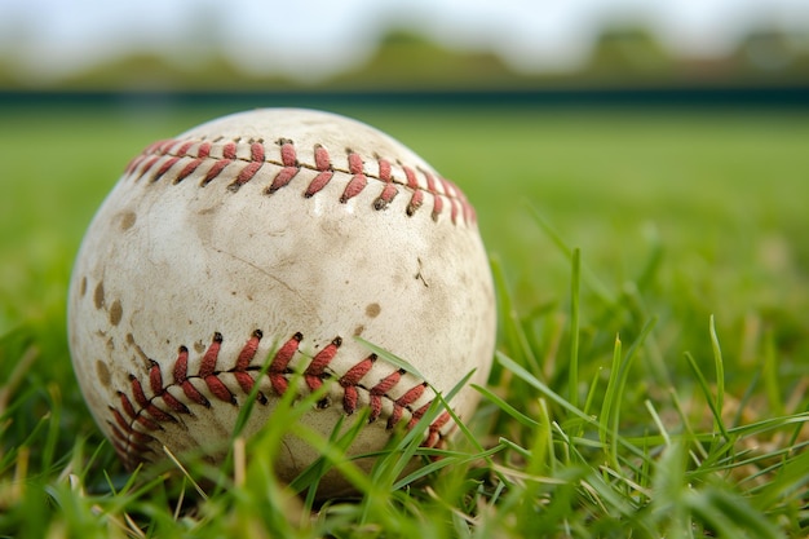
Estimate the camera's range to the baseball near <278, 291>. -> 8.3 in
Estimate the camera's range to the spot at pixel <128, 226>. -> 8.7 in
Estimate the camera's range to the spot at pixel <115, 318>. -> 8.5 in
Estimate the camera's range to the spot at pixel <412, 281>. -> 8.6 in
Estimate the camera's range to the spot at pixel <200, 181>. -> 8.7 in
